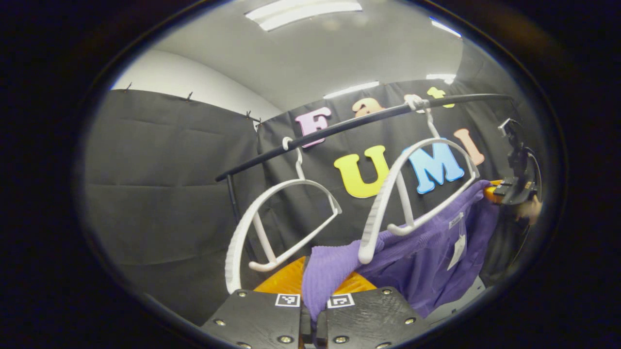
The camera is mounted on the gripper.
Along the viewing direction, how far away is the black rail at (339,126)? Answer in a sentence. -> I'd say 25.0 cm.
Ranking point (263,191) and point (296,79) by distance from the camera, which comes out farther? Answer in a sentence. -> The more distant is point (296,79).
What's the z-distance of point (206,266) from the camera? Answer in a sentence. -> It's 49.5 cm away.
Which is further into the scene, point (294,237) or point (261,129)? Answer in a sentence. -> I'd go with point (261,129).
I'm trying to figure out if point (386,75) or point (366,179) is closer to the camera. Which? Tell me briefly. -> Closer: point (366,179)
